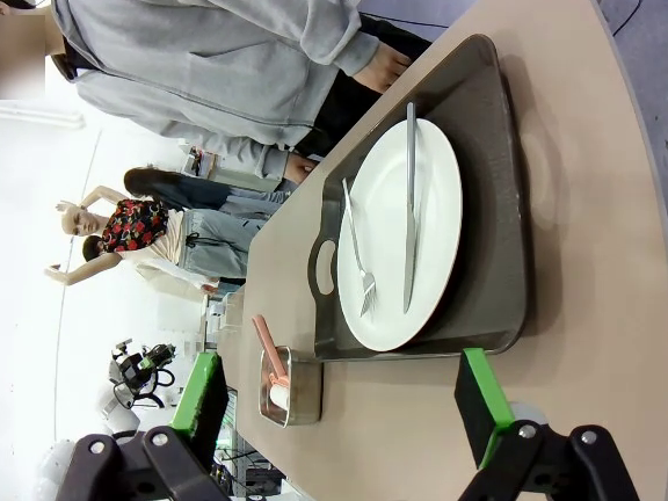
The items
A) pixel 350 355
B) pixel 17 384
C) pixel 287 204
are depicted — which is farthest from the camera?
pixel 17 384

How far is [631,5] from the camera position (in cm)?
95.7

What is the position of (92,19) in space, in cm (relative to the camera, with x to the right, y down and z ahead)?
(-40.4, -38.1, 53.8)

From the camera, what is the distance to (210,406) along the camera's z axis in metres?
0.12

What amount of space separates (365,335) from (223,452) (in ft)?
6.19

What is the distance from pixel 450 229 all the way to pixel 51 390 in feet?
18.50

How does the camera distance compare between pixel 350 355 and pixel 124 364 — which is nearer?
pixel 350 355

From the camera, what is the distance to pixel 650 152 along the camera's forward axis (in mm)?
209

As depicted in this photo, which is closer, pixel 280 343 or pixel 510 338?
pixel 510 338

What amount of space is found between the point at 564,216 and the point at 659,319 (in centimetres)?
10.7

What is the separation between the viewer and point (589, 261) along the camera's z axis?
0.24m

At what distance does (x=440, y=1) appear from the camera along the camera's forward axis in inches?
77.90

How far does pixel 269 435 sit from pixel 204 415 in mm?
817

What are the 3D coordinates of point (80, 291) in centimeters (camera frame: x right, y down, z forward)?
(-315.3, 50.7, 455.2)

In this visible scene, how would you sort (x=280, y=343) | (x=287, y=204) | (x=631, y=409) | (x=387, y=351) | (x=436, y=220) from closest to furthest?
(x=631, y=409) → (x=436, y=220) → (x=387, y=351) → (x=280, y=343) → (x=287, y=204)

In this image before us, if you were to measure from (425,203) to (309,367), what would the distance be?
0.32 meters

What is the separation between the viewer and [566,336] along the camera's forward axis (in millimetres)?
252

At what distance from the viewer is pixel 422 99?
43.4 centimetres

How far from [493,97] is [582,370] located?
0.25 m

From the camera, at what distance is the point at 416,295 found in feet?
1.32

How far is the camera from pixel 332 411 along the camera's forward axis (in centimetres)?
57.6

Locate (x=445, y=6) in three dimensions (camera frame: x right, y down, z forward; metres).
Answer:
(0.583, -1.297, 1.913)

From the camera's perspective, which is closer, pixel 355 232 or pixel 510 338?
pixel 510 338
